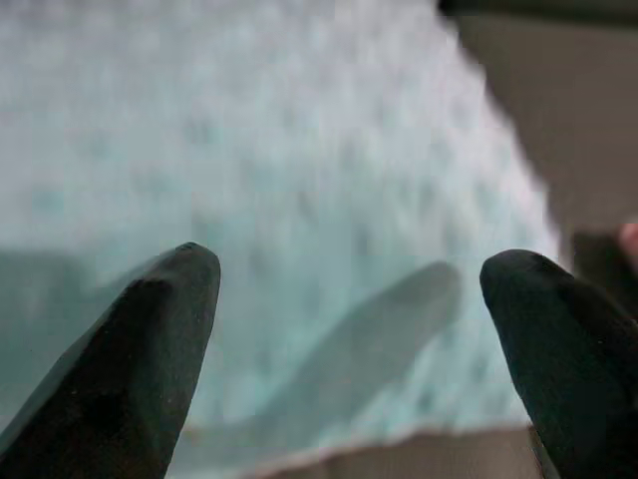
Could you check if the spot at column 36, row 149 is closer to the camera than 0.048 metres?
Answer:
nope
Can you tell how far the spot at column 61, row 169 is from the camera in m?
Answer:
0.106
Find the depth of the spot at column 98, row 128. Use m.
Answer:
0.110
